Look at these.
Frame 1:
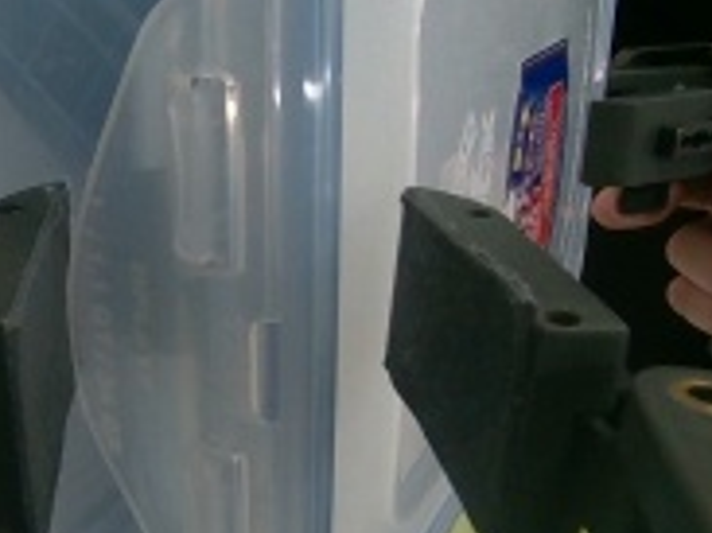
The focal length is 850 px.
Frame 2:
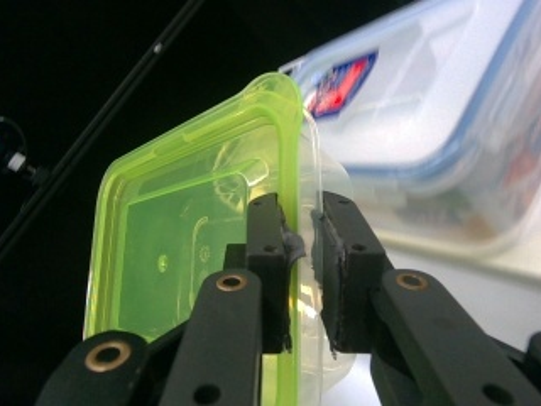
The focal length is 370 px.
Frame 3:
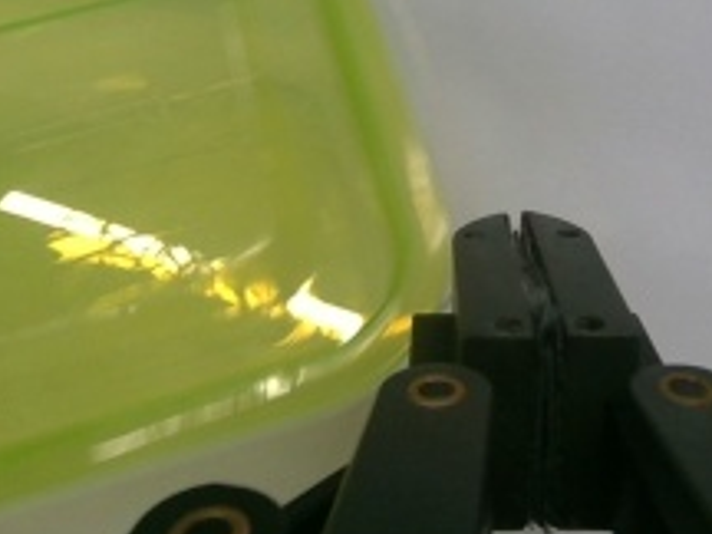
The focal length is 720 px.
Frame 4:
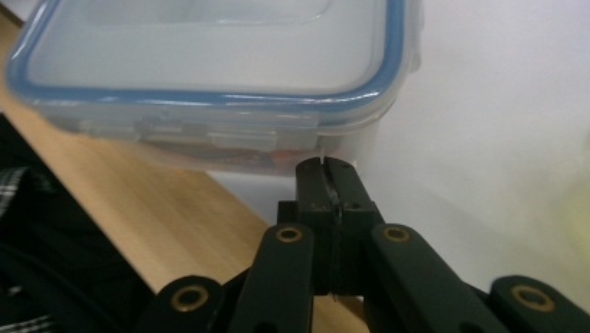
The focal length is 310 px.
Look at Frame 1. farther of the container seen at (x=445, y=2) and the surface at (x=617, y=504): The container seen at (x=445, y=2).
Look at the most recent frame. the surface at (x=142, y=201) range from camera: 0.155m.
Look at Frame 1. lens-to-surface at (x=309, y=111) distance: 0.110m.
